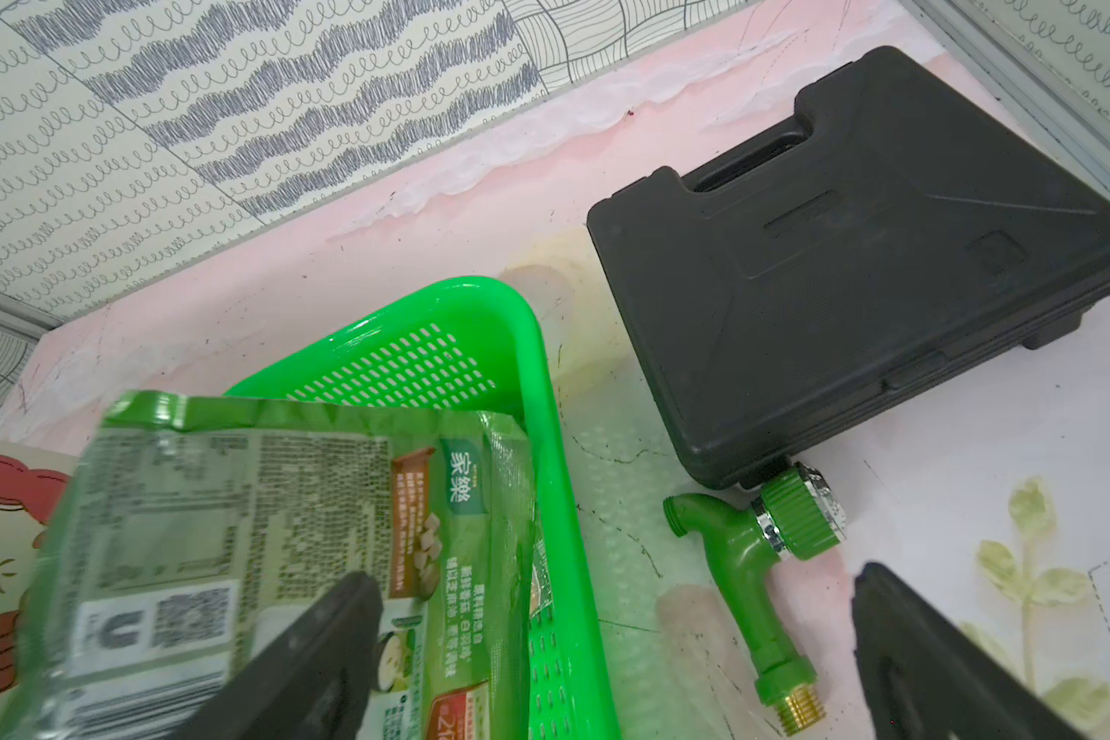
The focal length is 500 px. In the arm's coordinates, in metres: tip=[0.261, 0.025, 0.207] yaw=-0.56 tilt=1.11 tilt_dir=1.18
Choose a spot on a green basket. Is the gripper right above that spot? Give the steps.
Green basket: at (448, 349)
Going straight down, the gripper lands at: (743, 654)
Offset right in the picture ≈ -0.159 m
Offset up in the picture ≈ 0.155 m
Picture right, in the arm's axes = (cos(yaw), sin(yaw)) = (cos(-0.56), sin(-0.56)) = (0.847, -0.531)
Picture up, in the arm's axes = (-sin(yaw), cos(yaw)) = (0.531, 0.847)
Move = offset right × picture right + offset up × picture up = -0.159 × (0.847, -0.531) + 0.155 × (0.531, 0.847) = (-0.052, 0.216) m
Goal = tip + move = (0.261, 0.025) + (-0.052, 0.216) = (0.209, 0.241) m
Length of the move = √((-0.052)² + 0.216²) = 0.222 m
Lined up (within 0.02 m)? 0.222 ≥ 0.02, so no
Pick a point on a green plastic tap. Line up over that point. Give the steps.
Green plastic tap: at (791, 520)
Going straight down, the gripper lands at: (743, 654)
Offset right in the picture ≈ 0.034 m
Offset up in the picture ≈ 0.047 m
Picture right, in the arm's axes = (cos(yaw), sin(yaw)) = (cos(-0.56), sin(-0.56)) = (0.847, -0.531)
Picture up, in the arm's axes = (-sin(yaw), cos(yaw)) = (0.531, 0.847)
Move = offset right × picture right + offset up × picture up = 0.034 × (0.847, -0.531) + 0.047 × (0.531, 0.847) = (0.054, 0.022) m
Goal = tip + move = (0.261, 0.025) + (0.054, 0.022) = (0.315, 0.047) m
Length of the move = √(0.054² + 0.022²) = 0.058 m
Already lined up (within 0.02 m)? 0.058 ≥ 0.02, so no
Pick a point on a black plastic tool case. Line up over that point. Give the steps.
Black plastic tool case: at (881, 244)
Going straight down, the gripper lands at: (743, 654)
Offset right in the picture ≈ 0.102 m
Offset up in the picture ≈ 0.161 m
Picture right, in the arm's axes = (cos(yaw), sin(yaw)) = (cos(-0.56), sin(-0.56)) = (0.847, -0.531)
Picture up, in the arm's axes = (-sin(yaw), cos(yaw)) = (0.531, 0.847)
Move = offset right × picture right + offset up × picture up = 0.102 × (0.847, -0.531) + 0.161 × (0.531, 0.847) = (0.172, 0.082) m
Goal = tip + move = (0.261, 0.025) + (0.172, 0.082) = (0.433, 0.107) m
Length of the move = √(0.172² + 0.082²) = 0.191 m
Already lined up (within 0.02 m)? 0.191 ≥ 0.02, so no
